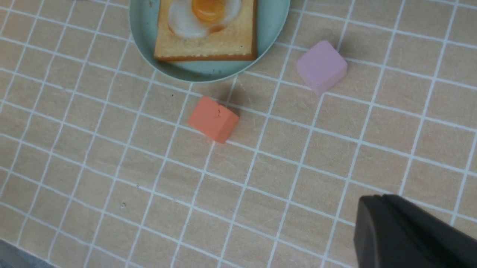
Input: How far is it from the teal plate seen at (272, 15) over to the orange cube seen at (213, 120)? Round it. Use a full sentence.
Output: Taking depth into account, the teal plate seen at (272, 15) and the orange cube seen at (213, 120) are 13 centimeters apart.
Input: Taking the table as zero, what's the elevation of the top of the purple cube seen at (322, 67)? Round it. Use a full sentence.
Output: The top of the purple cube seen at (322, 67) is 3 centimeters above the table.
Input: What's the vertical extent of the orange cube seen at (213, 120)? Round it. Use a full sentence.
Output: As it sits, the orange cube seen at (213, 120) is 3 centimeters tall.
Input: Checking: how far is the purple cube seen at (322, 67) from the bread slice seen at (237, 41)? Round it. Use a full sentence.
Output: The Euclidean distance from the purple cube seen at (322, 67) to the bread slice seen at (237, 41) measures 10 centimeters.
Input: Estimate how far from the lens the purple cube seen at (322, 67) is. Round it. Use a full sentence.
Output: From the lens, the purple cube seen at (322, 67) is about 32 centimeters away.
